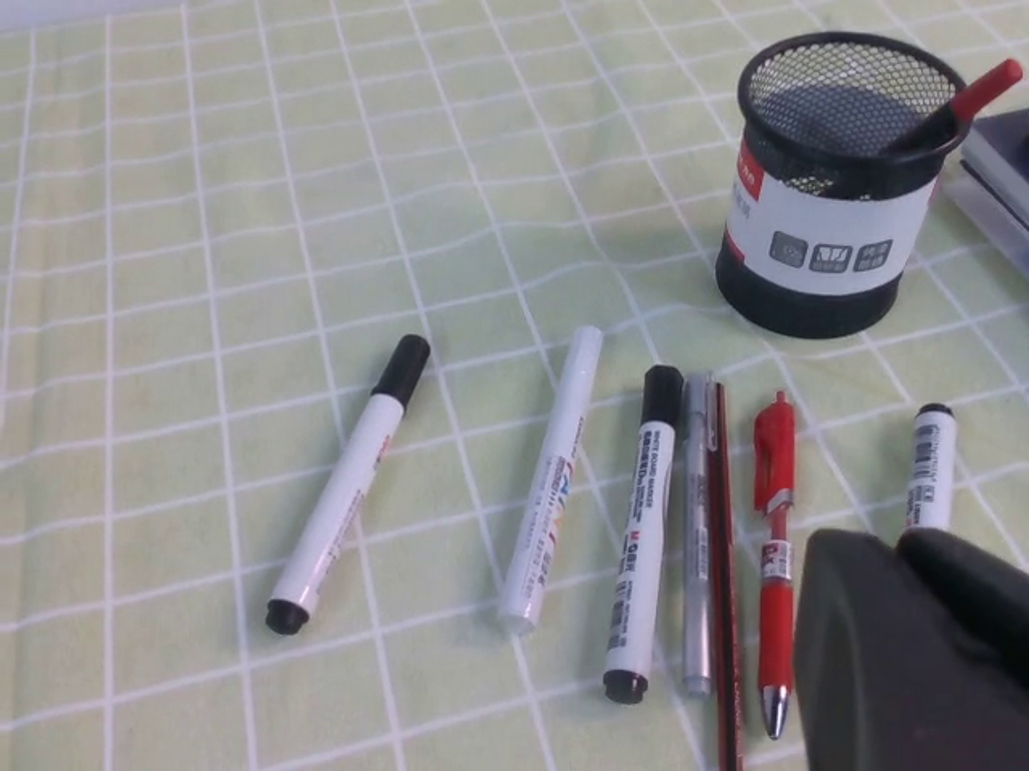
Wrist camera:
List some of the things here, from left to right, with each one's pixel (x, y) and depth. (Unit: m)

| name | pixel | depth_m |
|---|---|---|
| white marker | [295, 598] | 0.348 |
| white marker | [521, 598] | 0.360 |
| white marker | [634, 615] | 0.338 |
| gray pen | [700, 437] | 0.395 |
| red pen | [775, 426] | 0.393 |
| black mesh pen holder | [822, 227] | 0.390 |
| white marker | [930, 490] | 0.365 |
| red marker | [938, 127] | 0.363 |

